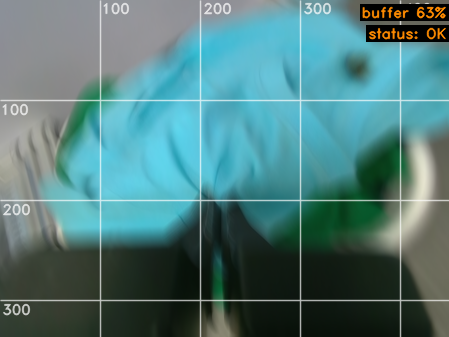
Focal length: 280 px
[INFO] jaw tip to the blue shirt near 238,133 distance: 40 mm
